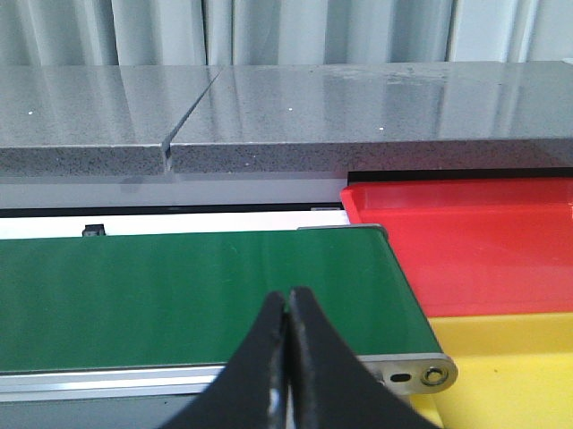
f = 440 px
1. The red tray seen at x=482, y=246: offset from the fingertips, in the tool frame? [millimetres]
211 millimetres to the right, 143 millimetres down, 342 millimetres forward
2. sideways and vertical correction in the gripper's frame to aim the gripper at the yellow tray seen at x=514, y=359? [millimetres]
170 millimetres to the right, 158 millimetres down
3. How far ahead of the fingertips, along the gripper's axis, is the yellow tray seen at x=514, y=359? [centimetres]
Approx. 17.7 centimetres
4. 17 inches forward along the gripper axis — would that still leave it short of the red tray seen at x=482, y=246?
Nope
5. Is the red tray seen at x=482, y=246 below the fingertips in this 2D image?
Nope
